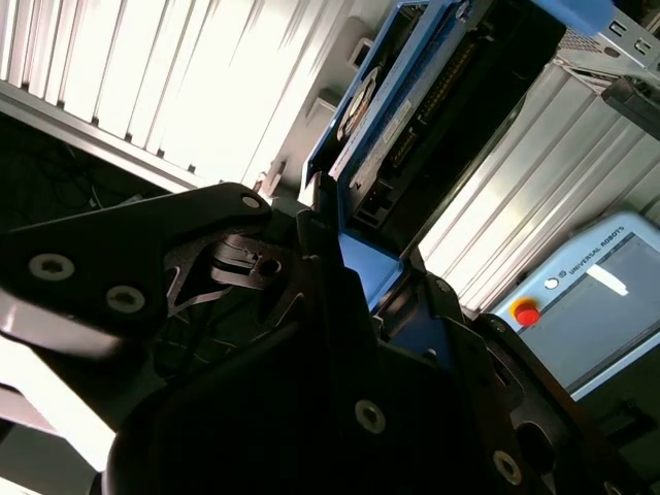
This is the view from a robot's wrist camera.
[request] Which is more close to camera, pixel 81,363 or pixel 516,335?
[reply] Pixel 81,363 is in front.
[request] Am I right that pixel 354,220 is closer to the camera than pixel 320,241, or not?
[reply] no
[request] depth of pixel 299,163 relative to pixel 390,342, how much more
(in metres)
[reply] Pixel 299,163 sits 0.355 meters further back.
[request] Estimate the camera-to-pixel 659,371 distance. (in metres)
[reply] I'd estimate 1.757 meters.
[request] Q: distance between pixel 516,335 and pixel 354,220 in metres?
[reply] About 0.061 meters.
